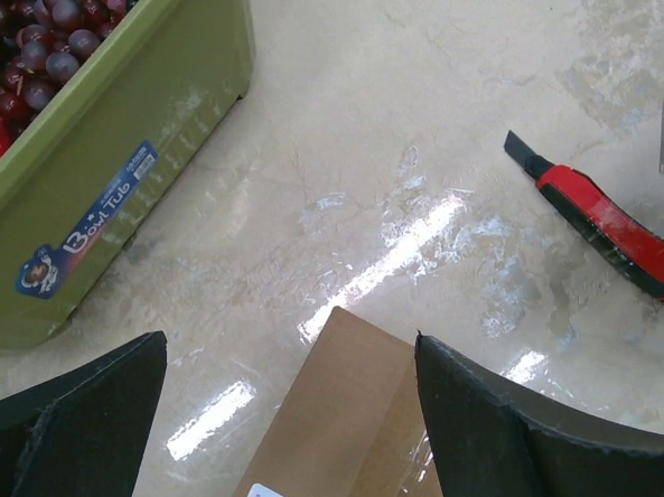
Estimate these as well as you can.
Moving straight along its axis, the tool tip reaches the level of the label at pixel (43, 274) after 0.094 meters.
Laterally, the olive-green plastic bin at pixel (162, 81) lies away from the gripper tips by 0.080 meters left.
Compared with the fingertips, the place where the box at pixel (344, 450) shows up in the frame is lower.
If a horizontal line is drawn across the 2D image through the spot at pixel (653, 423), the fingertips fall above it.
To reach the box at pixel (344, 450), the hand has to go right.
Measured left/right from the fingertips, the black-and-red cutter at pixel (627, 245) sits 0.247 meters right.
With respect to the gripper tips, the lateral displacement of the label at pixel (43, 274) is 0.155 meters left.
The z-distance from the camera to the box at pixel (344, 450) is 0.226 meters.
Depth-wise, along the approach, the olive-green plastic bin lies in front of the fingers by 0.176 meters.
